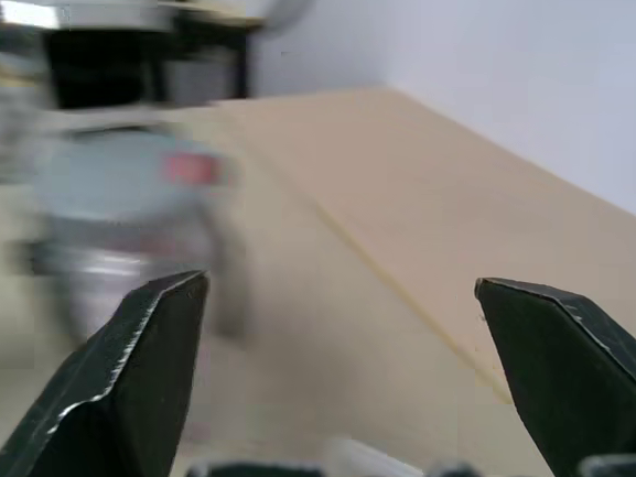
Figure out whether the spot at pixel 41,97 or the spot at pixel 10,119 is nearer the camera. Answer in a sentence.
From the camera's viewpoint, the closer of the spot at pixel 10,119 and the spot at pixel 41,97 is the spot at pixel 41,97.
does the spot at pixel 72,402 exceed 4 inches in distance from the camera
No.
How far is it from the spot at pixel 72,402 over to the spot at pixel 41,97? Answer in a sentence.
From the spot at pixel 72,402 to the spot at pixel 41,97 it is 5.4 inches.
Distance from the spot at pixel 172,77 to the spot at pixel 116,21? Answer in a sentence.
The 3D distance between the spot at pixel 116,21 and the spot at pixel 172,77 comes to 1.1 inches.
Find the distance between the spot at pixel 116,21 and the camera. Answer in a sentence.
The estimated depth of the spot at pixel 116,21 from the camera is 5.4 inches.
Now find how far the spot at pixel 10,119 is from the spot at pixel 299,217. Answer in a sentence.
The distance of the spot at pixel 299,217 from the spot at pixel 10,119 is about 12.1 inches.
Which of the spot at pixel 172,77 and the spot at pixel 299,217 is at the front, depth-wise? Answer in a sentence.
Between the spot at pixel 299,217 and the spot at pixel 172,77, the nearer to the camera turns out to be the spot at pixel 172,77.
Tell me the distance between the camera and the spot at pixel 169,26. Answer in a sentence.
From where the picture was taken, the spot at pixel 169,26 is about 5.7 inches away.
